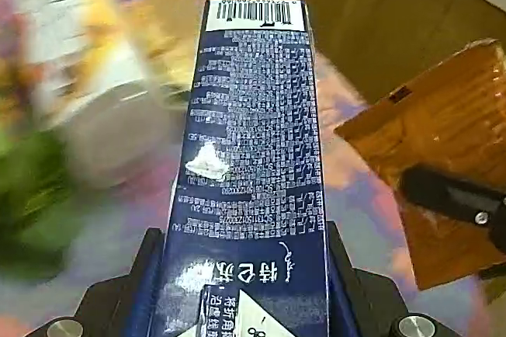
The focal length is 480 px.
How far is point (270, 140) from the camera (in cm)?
11.9
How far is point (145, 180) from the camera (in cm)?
27.0
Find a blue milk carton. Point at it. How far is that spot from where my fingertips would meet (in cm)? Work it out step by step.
Where the fingertips would meet: at (243, 246), depth ≈ 13.1 cm
Blue milk carton: at (241, 310), depth ≈ 9.0 cm
Ahead = object depth - fingertip depth = 9.0 - 13.1 = -4.1 cm
Right of the fingertips ≈ 0.0 cm
Down from the fingertips ≈ 0.3 cm
Distance = sqrt(ahead^2 + right^2 + down^2) = sqrt((-4.1)^2 + 0.0^2 + 0.3^2) = 4.1 cm
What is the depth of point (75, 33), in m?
0.237
